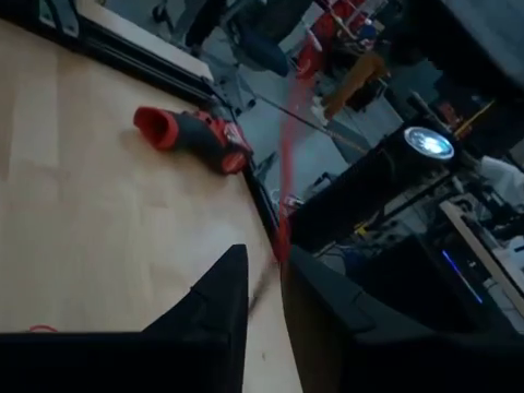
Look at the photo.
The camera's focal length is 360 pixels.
[request] Checking: how far is the drill at (194, 137) from my camera right now? In centimetres, please. Roughly is fine. Just the number.
[reply] 49
[request] For the next grasp on the drill at (194, 137), shift left or shift right?
[reply] left
